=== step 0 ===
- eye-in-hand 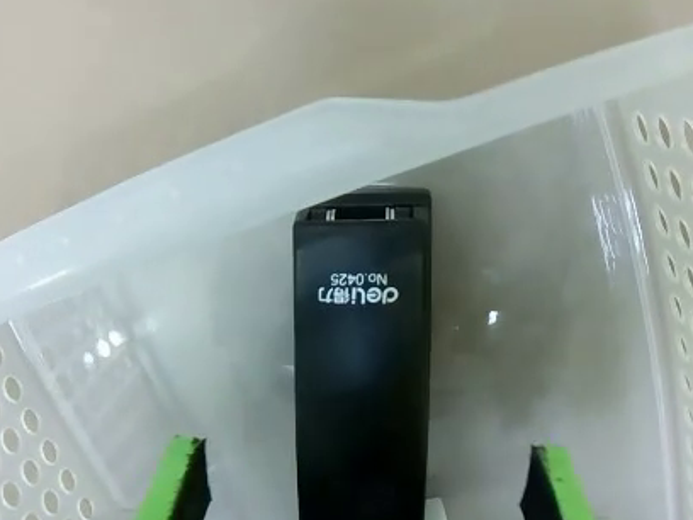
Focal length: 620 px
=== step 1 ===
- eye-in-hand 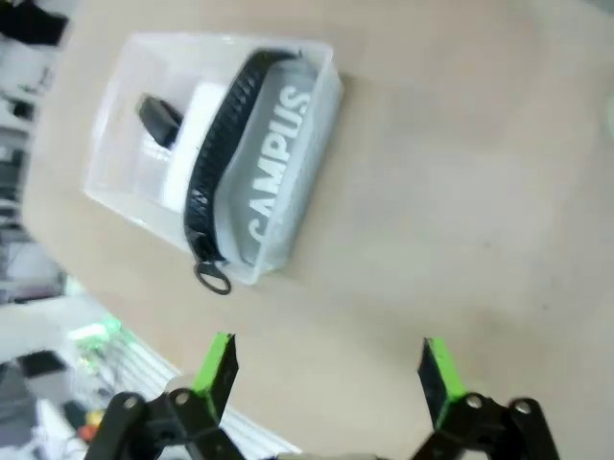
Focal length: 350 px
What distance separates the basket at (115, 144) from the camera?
about 39.7 centimeters
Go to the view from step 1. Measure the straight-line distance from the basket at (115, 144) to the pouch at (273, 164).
about 24.5 centimeters
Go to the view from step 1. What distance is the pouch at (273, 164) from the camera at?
about 31.2 centimeters
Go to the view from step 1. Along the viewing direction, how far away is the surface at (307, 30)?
about 34.7 centimeters
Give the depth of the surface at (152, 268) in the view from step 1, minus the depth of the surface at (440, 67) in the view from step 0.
29.2 centimeters
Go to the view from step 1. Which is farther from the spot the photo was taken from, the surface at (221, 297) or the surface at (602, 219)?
the surface at (221, 297)
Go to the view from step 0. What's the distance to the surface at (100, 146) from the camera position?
about 16.3 centimeters
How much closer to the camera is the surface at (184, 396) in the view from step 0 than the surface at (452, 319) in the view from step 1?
11.2 centimeters
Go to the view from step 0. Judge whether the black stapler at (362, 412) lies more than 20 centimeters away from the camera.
no
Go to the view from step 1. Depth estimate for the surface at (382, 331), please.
about 32.0 centimeters
